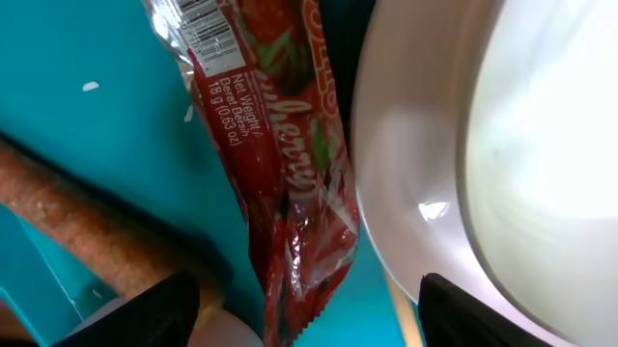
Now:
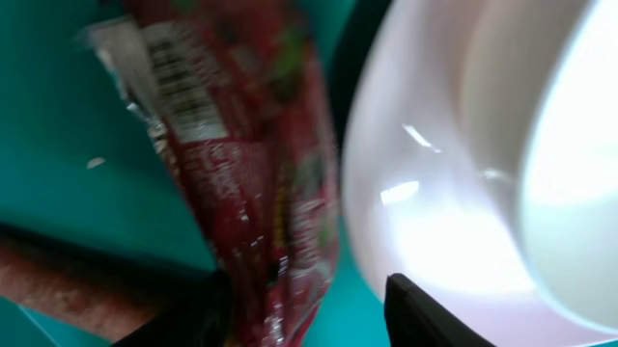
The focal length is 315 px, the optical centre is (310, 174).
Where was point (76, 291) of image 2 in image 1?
[56, 205]
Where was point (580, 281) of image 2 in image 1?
[576, 308]
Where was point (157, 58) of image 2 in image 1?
moved
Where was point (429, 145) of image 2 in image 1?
moved
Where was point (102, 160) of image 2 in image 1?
[97, 85]
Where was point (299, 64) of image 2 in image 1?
moved
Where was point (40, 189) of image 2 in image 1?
[41, 104]
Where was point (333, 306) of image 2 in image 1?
hidden
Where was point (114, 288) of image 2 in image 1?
[91, 211]
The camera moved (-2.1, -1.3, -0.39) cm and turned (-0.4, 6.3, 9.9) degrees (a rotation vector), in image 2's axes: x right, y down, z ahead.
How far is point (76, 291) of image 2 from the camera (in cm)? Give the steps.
Same point in image 1: (56, 205)
Lens distortion: small
Without the rotation = (56, 205) rotated by (0.4, -6.3, -9.9) degrees = (4, 257)
Parallax in x = 4 - 76 = -72 px
Pixels from centre = 4 - 310 = -306 px
Depth = (focal length · move right - pixels from centre · move ahead) / parallax = (315 · (-2.1) - (-306) · (-0.39)) / (-72) = (-661.5 - 119.34) / (-72) = -780.84 / (-72) = 10.8 cm
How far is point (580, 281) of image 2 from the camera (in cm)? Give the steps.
Same point in image 1: (576, 308)
Lens distortion: small
Without the rotation = (576, 308) rotated by (0.4, -6.3, -9.9) degrees = (538, 254)
Parallax in x = 538 - 580 = -42 px
Pixels from centre = 538 - 310 = 228 px
Depth = (focal length · move right - pixels from centre · move ahead) / parallax = (315 · (-2.1) - 228 · (-0.39)) / (-42) = (-661.5 - (-88.92)) / (-42) = -572.58 / (-42) = 13.6 cm
